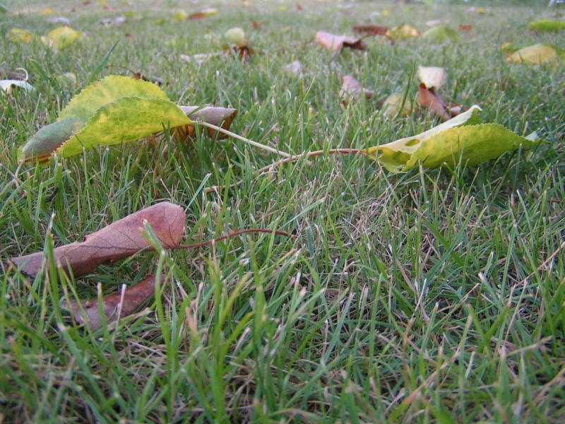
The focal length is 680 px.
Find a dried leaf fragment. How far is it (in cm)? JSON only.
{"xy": [114, 241], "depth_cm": 27.9}
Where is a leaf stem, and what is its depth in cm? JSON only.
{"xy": [244, 139], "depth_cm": 35.2}
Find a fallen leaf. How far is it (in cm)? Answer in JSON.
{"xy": [451, 145], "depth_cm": 33.5}
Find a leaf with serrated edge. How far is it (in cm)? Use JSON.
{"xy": [125, 124], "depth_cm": 32.3}
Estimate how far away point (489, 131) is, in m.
0.33
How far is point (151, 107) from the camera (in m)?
0.32
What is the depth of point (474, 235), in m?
0.32
